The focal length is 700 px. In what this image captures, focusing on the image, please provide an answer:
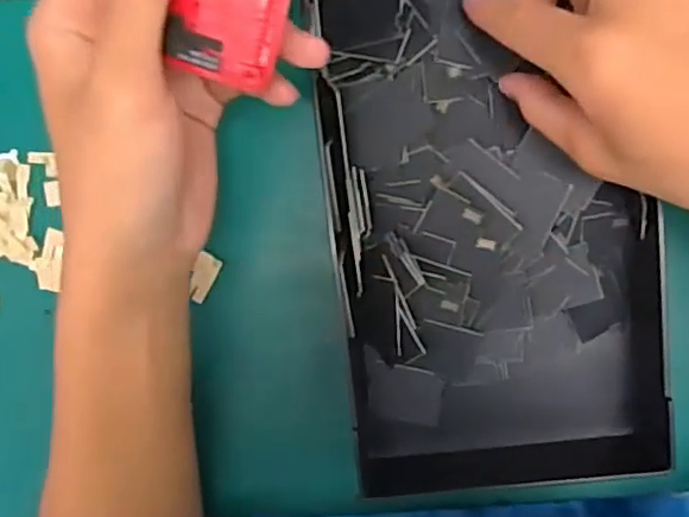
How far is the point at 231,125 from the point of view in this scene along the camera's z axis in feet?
1.331

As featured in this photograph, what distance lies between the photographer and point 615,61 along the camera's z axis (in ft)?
0.821

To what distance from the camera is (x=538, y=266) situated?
358 millimetres

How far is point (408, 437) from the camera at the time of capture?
15.59 inches

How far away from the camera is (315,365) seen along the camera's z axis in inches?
17.58

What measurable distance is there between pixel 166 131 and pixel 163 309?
0.085m

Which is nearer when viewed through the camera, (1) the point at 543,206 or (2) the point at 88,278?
(2) the point at 88,278

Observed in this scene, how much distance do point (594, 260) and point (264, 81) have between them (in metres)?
0.194

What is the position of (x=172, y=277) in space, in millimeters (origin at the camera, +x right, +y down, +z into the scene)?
(-73, 9, 310)

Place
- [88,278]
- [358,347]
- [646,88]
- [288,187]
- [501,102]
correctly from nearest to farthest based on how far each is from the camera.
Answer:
[646,88], [88,278], [501,102], [358,347], [288,187]

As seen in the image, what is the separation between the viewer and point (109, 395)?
0.312 m

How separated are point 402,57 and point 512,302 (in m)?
0.134

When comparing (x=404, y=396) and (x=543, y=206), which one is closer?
(x=543, y=206)

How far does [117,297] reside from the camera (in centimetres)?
29.3

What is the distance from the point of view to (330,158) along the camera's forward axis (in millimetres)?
343

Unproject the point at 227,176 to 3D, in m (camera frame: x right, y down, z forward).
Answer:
(-0.066, -0.046, 0.416)

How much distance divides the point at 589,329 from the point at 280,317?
18.5 cm

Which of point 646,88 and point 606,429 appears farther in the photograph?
point 606,429

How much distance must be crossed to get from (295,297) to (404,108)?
0.491 feet

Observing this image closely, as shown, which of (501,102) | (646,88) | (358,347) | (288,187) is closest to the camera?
(646,88)

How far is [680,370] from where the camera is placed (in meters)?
0.398

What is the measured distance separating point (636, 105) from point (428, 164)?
118 millimetres

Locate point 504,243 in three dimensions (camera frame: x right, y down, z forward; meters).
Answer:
(0.080, -0.007, 0.351)
